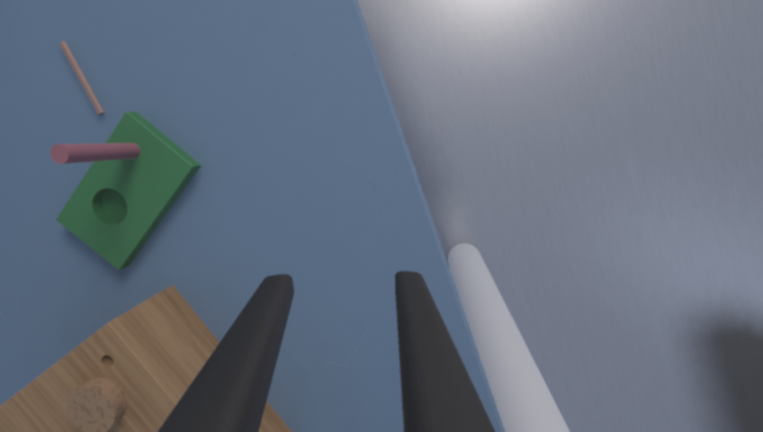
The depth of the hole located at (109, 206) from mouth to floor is 0.4 in.
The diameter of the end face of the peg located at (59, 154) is 0.5 in.
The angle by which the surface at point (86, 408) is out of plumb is 90 degrees.
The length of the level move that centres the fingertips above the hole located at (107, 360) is 8.7 in.
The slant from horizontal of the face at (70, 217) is 0 degrees.
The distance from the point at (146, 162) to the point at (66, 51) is 4.1 in.
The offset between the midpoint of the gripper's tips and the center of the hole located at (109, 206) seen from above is 8.9 in.
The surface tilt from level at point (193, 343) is 90 degrees.
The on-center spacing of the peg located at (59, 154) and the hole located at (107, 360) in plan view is 5.5 in.
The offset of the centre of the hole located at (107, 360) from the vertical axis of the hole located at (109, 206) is 4.0 in.
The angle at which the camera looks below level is 78 degrees.
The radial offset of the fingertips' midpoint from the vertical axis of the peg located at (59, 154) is 7.9 in.
